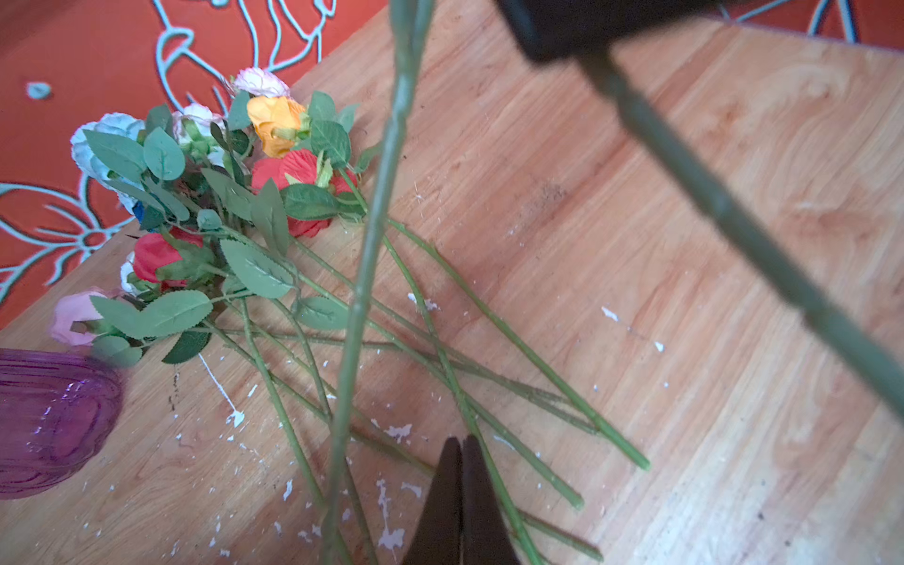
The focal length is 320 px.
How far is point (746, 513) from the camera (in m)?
0.159
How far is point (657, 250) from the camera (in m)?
0.226
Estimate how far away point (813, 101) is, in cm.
24.3
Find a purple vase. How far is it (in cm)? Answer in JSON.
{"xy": [83, 393], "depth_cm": 27.1}
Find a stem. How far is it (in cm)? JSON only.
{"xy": [582, 405], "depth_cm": 19.2}
